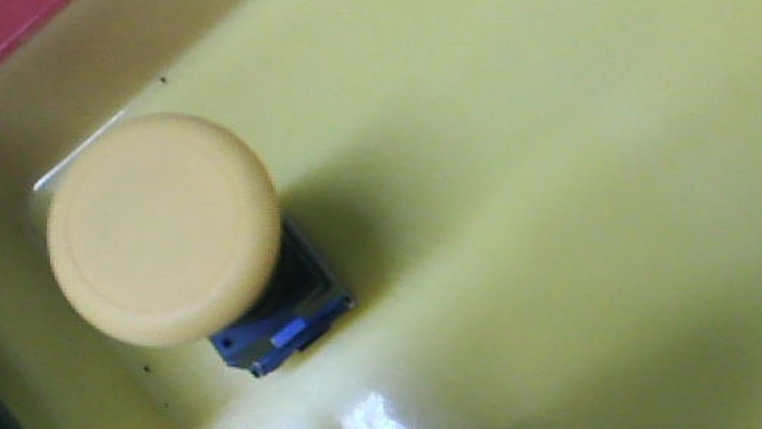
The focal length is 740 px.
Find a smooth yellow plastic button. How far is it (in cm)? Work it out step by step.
Position in the image: (165, 225)
Opposite edges: (49, 229), (279, 229)
Size in the image = 279 - 49 = 230 px
Physical size: about 3.8 cm
Depth = focal length * physical size / size in the image = 740 * 3.8 / 230 = 12.2 cm
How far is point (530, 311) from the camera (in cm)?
19.3
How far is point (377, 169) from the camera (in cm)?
20.2
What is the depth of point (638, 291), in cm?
19.1
